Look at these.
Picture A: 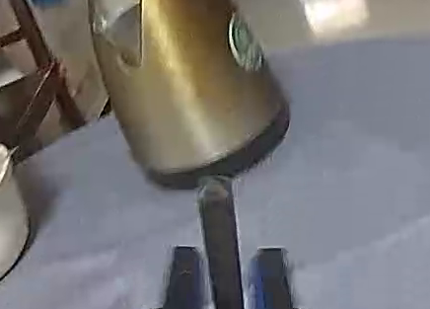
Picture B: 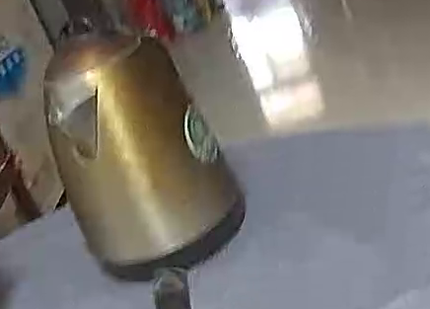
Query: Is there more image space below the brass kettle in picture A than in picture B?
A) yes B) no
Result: A)
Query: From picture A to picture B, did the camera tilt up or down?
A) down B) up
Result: B)
